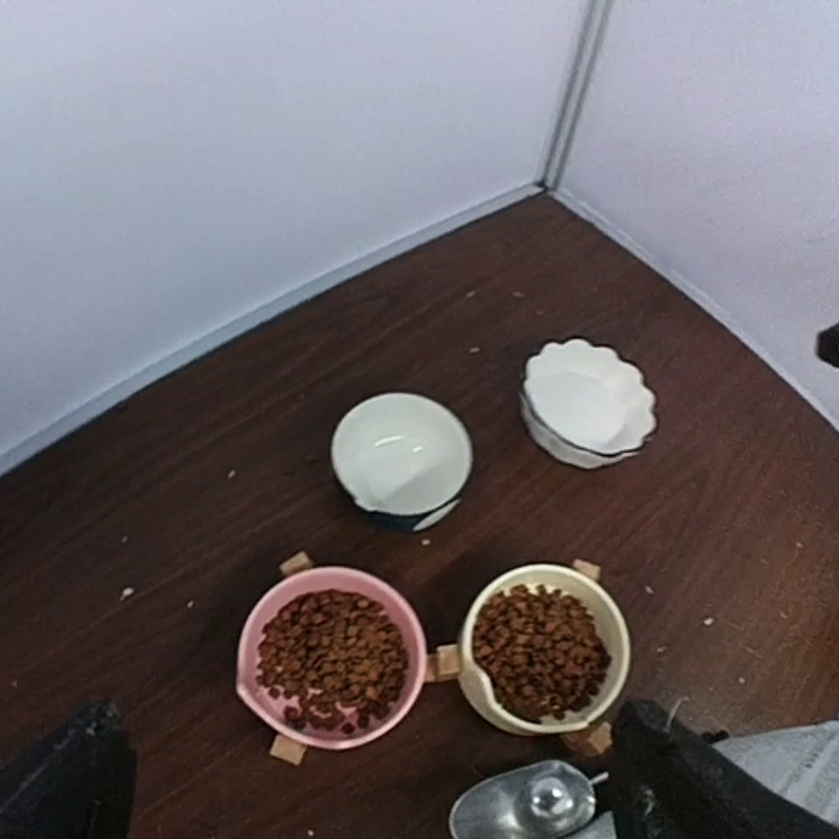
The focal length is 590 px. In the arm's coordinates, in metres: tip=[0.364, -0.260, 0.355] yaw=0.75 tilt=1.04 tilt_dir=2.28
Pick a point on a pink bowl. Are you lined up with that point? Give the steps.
Pink bowl: at (331, 656)
Spot straight below the gripper: (341, 786)
Gap right in the picture ≈ -0.009 m
Gap up in the picture ≈ 0.090 m
Picture right, in the arm's axes = (cos(yaw), sin(yaw)) = (cos(0.75), sin(0.75)) = (0.732, 0.682)
Picture up, in the arm's axes = (-sin(yaw), cos(yaw)) = (-0.682, 0.732)
Move = gap right · picture right + gap up · picture up = -0.009 · (0.732, 0.682) + 0.090 · (-0.682, 0.732) = (-0.068, 0.060) m
New position = tip + move = (0.364, -0.260) + (-0.068, 0.060) = (0.296, -0.200) m
Length of the move = √((-0.068)² + 0.060²) = 0.091 m
Lined up (within 0.02 m)? 0.091 ≥ 0.02, so no
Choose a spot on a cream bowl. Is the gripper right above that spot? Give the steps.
Cream bowl: at (544, 647)
Spot straight below the gripper: (341, 786)
Gap right in the picture ≈ 0.143 m
Gap up in the picture ≈ 0.094 m
Picture right, in the arm's axes = (cos(yaw), sin(yaw)) = (cos(0.75), sin(0.75)) = (0.732, 0.682)
Picture up, in the arm's axes = (-sin(yaw), cos(yaw)) = (-0.682, 0.732)
Move = gap right · picture right + gap up · picture up = 0.143 · (0.732, 0.682) + 0.094 · (-0.682, 0.732) = (0.041, 0.166) m
New position = tip + move = (0.364, -0.260) + (0.041, 0.166) = (0.405, -0.094) m
Length of the move = √(0.041² + 0.166²) = 0.171 m
Lined up (within 0.02 m)? 0.171 ≥ 0.02, so no
